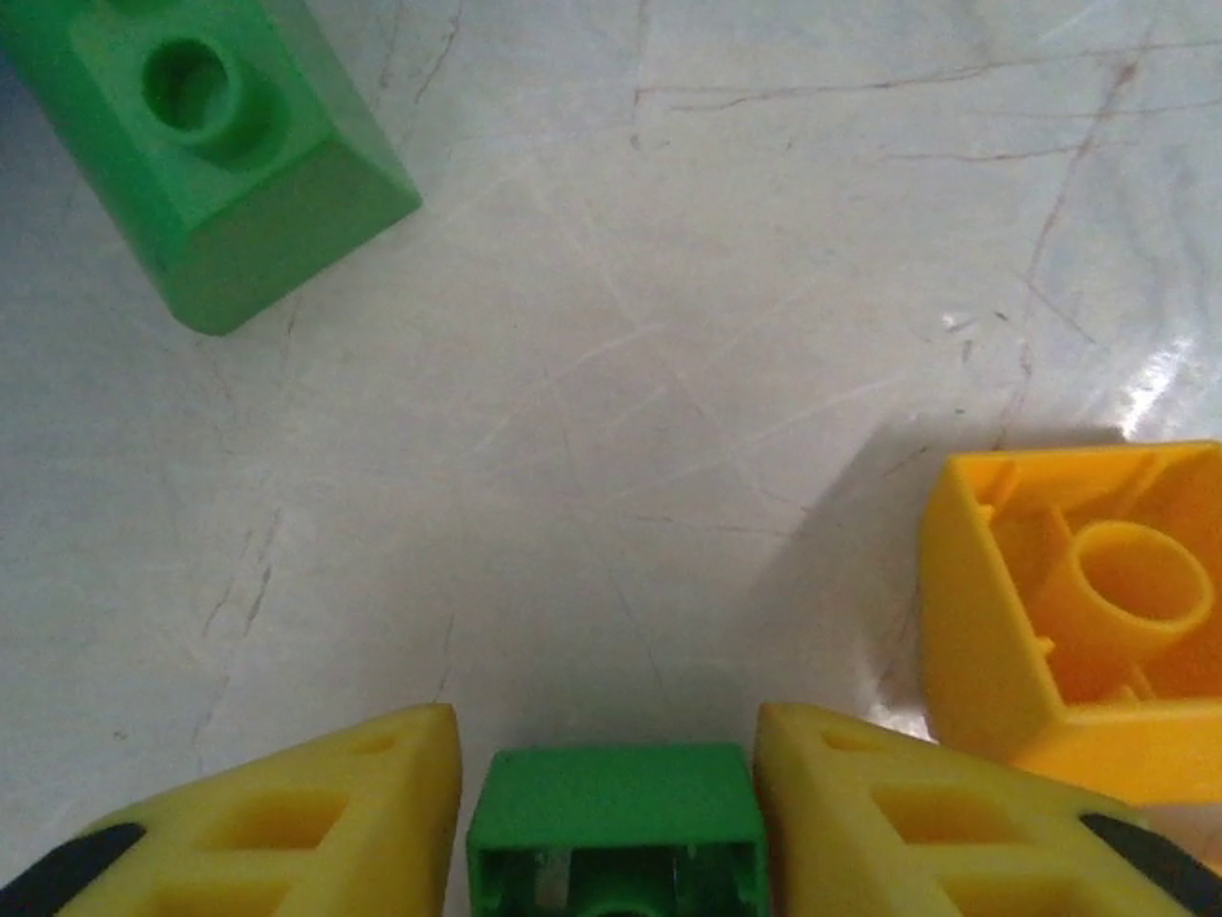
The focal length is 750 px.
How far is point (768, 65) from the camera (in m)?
0.09
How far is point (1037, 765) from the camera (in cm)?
7.4
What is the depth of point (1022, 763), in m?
0.07
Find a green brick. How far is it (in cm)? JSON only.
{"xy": [617, 830], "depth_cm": 7.7}
